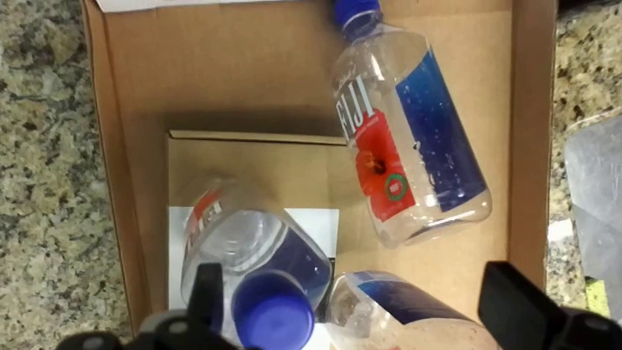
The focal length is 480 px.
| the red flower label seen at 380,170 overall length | 6.2 cm. |
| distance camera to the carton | 35.0 cm. |
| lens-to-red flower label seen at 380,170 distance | 29.4 cm. |
